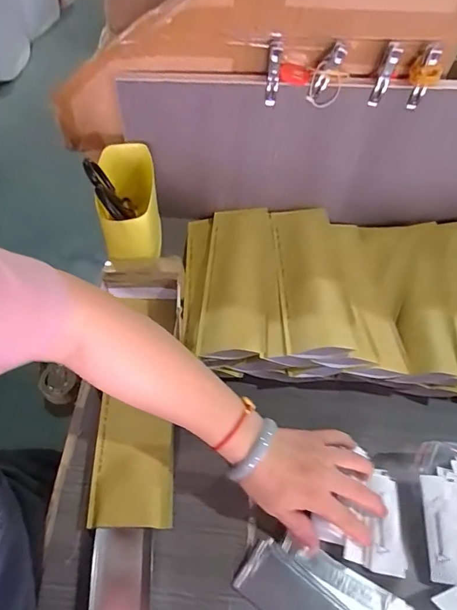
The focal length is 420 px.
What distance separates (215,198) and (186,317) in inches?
8.15

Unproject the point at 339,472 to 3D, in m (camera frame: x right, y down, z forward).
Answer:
(0.104, 0.161, 0.388)

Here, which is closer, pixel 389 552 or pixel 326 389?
pixel 389 552

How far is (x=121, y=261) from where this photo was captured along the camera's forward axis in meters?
0.52

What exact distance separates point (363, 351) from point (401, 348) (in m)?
0.06

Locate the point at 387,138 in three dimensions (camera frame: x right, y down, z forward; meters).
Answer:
(0.189, -0.197, 0.548)

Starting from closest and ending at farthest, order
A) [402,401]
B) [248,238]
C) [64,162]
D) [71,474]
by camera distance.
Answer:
[71,474]
[402,401]
[248,238]
[64,162]

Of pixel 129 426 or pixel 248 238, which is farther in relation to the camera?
pixel 248 238

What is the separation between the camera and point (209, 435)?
36.6 centimetres

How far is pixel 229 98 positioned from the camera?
534mm

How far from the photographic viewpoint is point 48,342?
29.7cm

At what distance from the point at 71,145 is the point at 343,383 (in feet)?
1.63

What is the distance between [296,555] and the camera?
37.9cm

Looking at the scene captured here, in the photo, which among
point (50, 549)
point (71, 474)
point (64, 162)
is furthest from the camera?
point (64, 162)

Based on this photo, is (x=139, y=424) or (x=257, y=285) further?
(x=257, y=285)

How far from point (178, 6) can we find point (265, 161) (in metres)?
0.19

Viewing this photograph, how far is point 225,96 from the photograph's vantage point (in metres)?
0.54

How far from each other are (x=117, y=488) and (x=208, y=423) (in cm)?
12.8

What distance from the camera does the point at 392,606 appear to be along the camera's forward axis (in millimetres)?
353

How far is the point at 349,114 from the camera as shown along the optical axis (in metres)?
0.54

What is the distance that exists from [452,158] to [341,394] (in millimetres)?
318

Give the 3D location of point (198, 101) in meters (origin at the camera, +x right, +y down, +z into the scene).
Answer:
(-0.040, -0.247, 0.546)

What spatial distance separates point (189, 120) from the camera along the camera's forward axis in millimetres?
568
